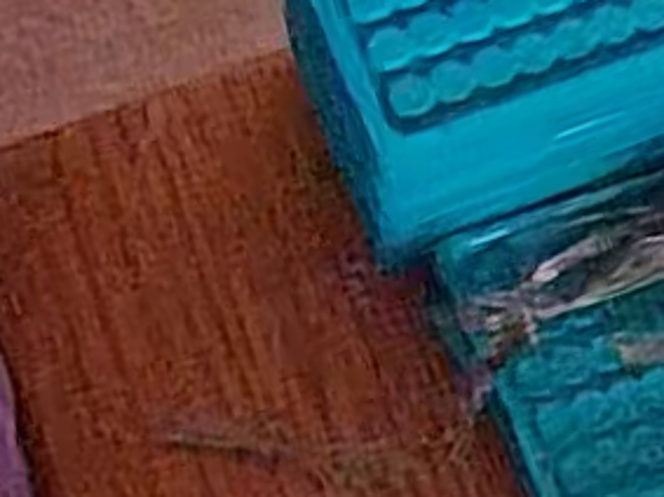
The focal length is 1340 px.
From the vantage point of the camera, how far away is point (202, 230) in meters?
0.425

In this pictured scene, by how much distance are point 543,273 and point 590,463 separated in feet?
0.186

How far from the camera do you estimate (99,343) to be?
425mm

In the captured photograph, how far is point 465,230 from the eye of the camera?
0.394 meters

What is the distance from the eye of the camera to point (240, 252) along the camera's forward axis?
0.420 metres

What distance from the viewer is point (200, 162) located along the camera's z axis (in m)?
0.430

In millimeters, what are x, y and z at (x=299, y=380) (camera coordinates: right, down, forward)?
(-10, 40, 411)

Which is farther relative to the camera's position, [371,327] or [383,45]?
[371,327]

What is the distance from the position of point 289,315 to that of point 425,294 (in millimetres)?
45

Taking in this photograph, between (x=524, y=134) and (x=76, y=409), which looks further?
(x=76, y=409)

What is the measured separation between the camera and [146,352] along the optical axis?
1.385ft

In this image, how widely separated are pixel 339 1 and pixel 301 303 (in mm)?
99

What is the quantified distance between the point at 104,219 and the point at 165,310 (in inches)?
1.45

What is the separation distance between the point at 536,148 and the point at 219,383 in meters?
0.123

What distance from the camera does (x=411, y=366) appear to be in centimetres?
39.9

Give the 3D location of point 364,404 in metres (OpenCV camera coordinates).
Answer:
(0.010, 0.047, 0.404)

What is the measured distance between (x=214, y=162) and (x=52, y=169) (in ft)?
0.184

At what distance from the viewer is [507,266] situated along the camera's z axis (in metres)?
0.397

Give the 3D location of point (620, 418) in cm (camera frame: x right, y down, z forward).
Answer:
(8.4, 5.0, 39.1)

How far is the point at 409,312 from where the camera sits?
39.9 centimetres
